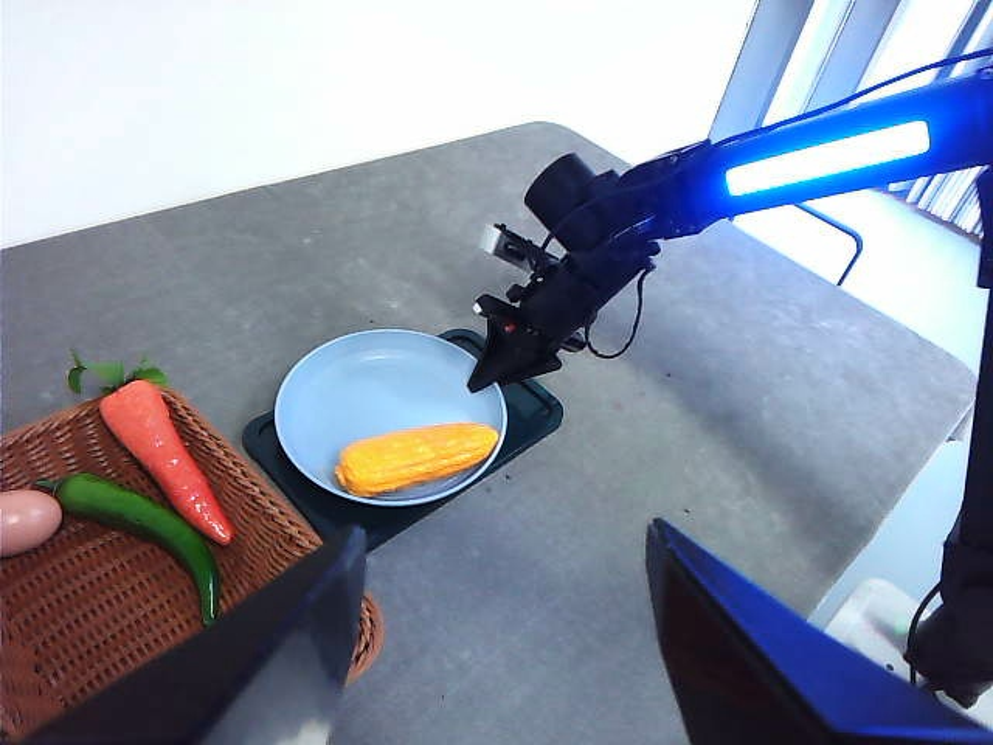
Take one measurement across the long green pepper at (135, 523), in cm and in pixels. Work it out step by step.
Physical size ≈ 13.6 cm
Edges: (76, 475), (220, 593)
Apparent size = √((220 − 76)² + (593 − 475)²) = 186 px
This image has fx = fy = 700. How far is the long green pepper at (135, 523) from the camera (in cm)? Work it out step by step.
Distance = focal length × physical size ÷ apparent size = 700 × 13.6 ÷ 186 = 51.2 cm
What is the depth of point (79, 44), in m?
0.66
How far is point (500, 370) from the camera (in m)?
0.64
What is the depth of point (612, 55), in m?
1.29
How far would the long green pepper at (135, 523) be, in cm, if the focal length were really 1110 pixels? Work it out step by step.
Distance = focal length × physical size ÷ apparent size = 1110 × 13.6 ÷ 186 = 81.2 cm
